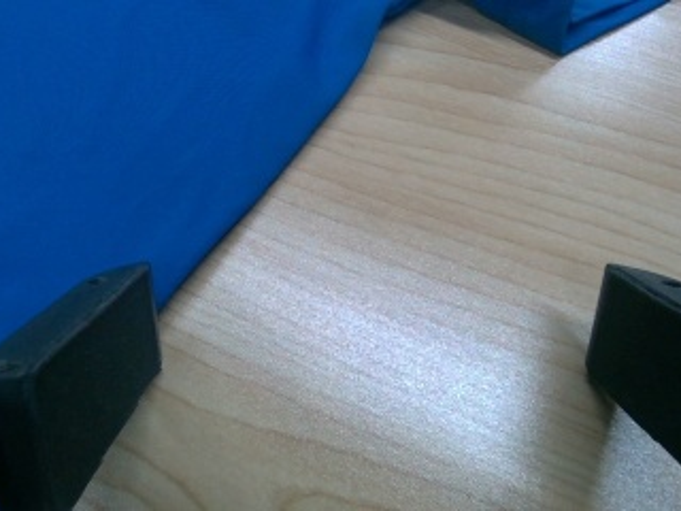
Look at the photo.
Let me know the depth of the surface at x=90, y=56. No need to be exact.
5 in
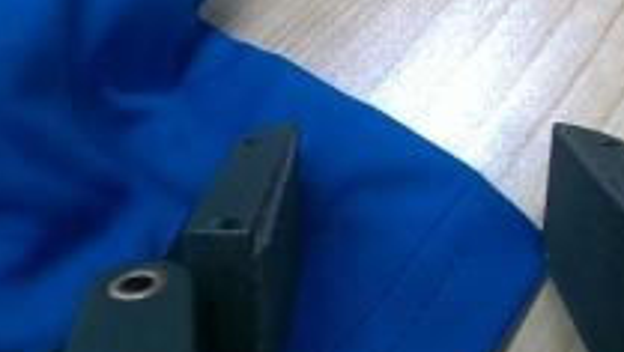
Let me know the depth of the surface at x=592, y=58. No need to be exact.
5 in
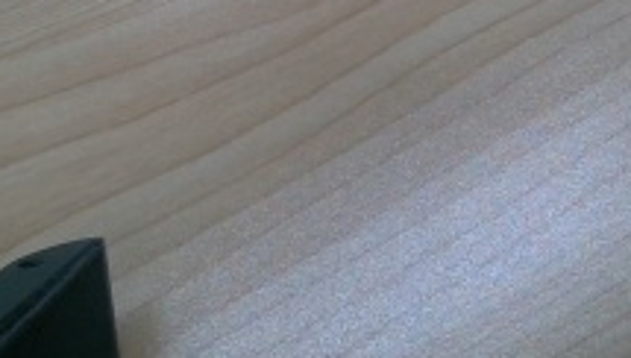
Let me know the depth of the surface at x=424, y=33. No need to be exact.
5 in
